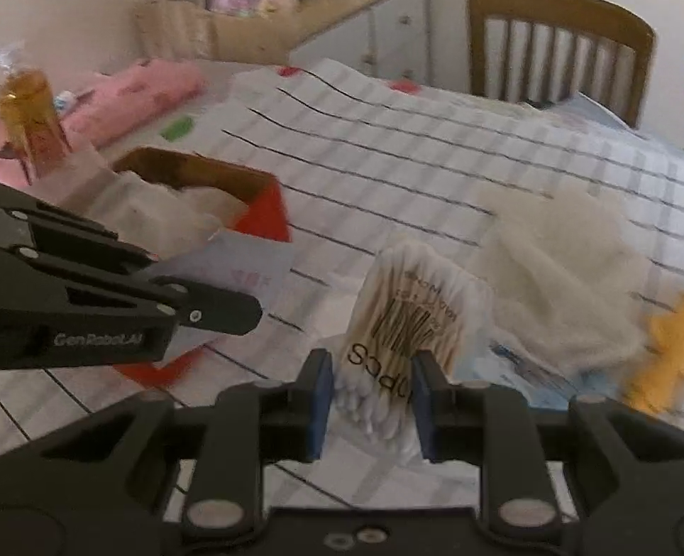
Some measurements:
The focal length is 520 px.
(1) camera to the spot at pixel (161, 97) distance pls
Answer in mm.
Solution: 672
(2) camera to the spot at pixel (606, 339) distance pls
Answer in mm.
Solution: 289
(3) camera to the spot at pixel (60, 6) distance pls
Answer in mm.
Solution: 728
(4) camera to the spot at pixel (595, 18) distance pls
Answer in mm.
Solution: 896
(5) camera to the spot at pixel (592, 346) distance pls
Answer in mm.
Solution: 289
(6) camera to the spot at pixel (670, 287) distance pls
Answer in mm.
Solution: 360
